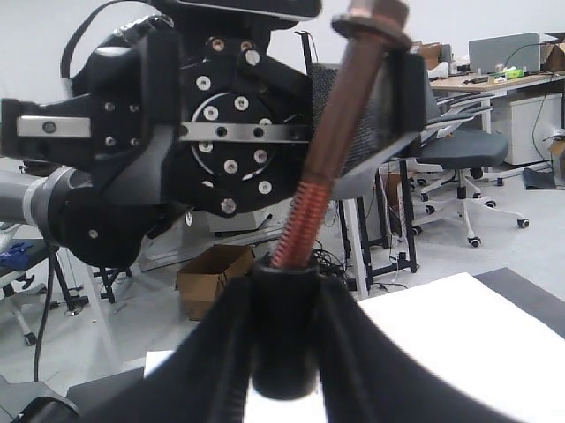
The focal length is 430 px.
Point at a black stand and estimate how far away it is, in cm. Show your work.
Location: (279, 326)
Endpoints: (296, 270), (296, 397)
Size in pixels = 397 − 270 = 127 px
Actual size ≈ 3.1 cm
Depth = focal length × actual size ÷ size in pixels = 430 × 3.1 ÷ 127 = 10.5 cm
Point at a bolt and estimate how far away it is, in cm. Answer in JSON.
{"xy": [228, 204], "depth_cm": 18.8}
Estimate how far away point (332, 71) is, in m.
0.179
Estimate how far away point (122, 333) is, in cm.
217.7
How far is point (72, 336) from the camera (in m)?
2.250
